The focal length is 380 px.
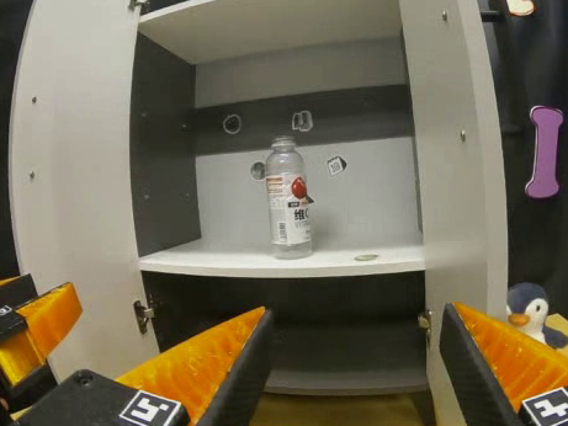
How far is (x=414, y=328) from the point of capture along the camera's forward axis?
2.094ft

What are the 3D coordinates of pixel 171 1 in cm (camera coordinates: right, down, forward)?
(-27.4, -50.9, 66.0)

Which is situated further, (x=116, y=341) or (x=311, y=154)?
(x=311, y=154)

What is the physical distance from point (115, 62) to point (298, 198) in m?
0.418

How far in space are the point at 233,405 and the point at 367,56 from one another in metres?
0.786

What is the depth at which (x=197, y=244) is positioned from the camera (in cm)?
79.1

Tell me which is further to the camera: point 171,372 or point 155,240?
point 155,240

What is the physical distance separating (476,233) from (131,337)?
1.922 feet

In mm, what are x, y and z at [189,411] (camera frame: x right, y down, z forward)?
(-29, 63, 85)

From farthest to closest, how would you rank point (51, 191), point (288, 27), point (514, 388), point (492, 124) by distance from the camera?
point (288, 27)
point (51, 191)
point (492, 124)
point (514, 388)

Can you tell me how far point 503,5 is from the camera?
780 mm

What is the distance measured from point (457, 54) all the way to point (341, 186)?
22.59 inches

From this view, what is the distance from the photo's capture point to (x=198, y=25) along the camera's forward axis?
60.4cm

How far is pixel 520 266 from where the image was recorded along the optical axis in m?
0.910

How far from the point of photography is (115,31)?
1.699 feet

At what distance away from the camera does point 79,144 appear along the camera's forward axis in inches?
19.01

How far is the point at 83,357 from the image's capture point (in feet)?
1.462

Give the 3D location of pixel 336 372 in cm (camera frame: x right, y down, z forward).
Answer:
(6.9, 27.8, 51.6)

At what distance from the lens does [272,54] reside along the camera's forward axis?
0.779 meters

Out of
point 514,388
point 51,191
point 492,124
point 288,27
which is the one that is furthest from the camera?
point 288,27

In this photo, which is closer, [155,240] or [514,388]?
[514,388]

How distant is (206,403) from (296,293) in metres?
0.726

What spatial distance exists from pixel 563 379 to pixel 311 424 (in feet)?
1.848
